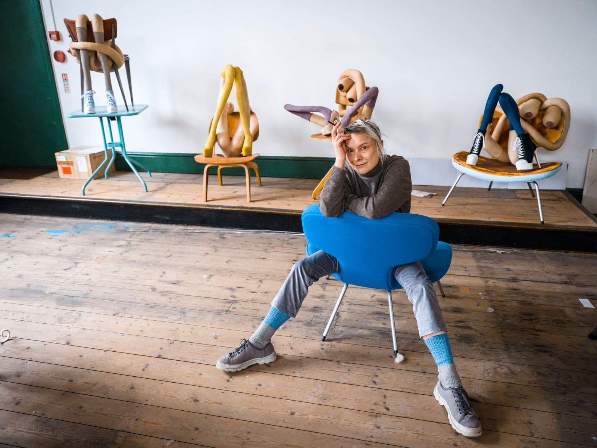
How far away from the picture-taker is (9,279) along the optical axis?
2.82 m

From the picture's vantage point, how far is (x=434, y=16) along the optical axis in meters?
3.79

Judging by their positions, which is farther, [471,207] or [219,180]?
[219,180]

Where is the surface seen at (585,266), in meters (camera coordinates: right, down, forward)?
(1.92, 0.28, 2.87)

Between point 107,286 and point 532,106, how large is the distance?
3395mm

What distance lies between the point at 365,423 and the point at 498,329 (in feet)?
3.19

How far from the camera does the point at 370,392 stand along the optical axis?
1806 millimetres

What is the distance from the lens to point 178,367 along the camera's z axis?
1.98 metres

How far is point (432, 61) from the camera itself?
12.9 ft

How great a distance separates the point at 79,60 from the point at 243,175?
1.86 meters

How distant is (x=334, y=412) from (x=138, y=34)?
168 inches

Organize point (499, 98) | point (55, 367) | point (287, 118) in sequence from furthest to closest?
point (287, 118), point (499, 98), point (55, 367)

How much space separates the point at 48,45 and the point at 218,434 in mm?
4800

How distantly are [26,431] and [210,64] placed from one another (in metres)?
3.67

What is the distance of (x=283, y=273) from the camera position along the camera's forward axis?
283 cm

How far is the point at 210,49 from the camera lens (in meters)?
4.35

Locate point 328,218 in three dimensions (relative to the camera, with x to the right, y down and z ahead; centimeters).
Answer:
(12, -2, 176)

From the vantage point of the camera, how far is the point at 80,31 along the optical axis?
363cm

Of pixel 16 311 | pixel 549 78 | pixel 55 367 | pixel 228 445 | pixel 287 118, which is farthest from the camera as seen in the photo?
pixel 287 118

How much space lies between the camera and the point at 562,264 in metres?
2.90

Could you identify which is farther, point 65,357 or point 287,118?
point 287,118

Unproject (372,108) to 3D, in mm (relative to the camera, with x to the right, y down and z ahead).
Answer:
(607, -941, 3496)

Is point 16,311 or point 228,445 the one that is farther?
point 16,311
